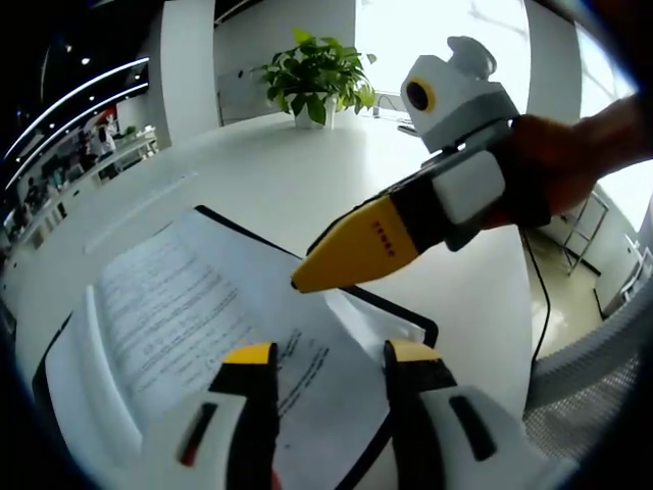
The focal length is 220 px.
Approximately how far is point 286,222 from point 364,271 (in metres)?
0.157

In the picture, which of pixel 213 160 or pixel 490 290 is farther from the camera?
pixel 213 160

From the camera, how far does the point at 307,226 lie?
225 millimetres

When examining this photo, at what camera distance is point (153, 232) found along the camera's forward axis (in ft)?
0.727

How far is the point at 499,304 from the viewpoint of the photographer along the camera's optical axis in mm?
144

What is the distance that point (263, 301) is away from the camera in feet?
0.473

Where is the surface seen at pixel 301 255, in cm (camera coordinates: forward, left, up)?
(19.2, 2.5, -1.0)

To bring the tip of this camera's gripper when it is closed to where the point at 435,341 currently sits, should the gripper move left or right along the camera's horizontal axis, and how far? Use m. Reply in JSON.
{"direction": "right", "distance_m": 0.070}

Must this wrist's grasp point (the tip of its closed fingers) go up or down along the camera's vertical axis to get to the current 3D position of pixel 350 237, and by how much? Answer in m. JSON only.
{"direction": "up", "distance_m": 0.062}

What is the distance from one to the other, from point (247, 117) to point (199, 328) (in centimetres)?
334.2

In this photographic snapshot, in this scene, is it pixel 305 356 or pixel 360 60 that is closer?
pixel 305 356

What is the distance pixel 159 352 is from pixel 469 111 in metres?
0.251

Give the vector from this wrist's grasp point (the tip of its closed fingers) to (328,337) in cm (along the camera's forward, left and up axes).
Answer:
(0.7, 0.5, 0.2)

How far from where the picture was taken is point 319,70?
437mm

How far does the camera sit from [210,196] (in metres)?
0.286

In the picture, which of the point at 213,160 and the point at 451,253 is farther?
the point at 213,160

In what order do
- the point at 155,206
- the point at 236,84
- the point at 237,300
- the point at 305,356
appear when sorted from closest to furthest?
1. the point at 305,356
2. the point at 237,300
3. the point at 155,206
4. the point at 236,84

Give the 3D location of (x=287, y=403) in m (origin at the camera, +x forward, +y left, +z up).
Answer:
(0.091, 0.023, -0.085)

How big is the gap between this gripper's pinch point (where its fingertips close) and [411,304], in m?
0.071

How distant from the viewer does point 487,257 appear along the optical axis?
18.9 centimetres

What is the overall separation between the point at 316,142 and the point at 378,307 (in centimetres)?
45.9

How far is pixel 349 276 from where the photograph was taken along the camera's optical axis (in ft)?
0.307

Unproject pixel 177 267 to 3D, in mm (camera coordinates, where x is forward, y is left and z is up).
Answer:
(166, 144, -22)

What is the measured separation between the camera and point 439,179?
3.06 inches

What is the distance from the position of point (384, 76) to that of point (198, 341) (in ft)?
7.951

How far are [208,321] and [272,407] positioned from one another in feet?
0.297

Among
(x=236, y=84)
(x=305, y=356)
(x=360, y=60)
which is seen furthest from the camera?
(x=236, y=84)
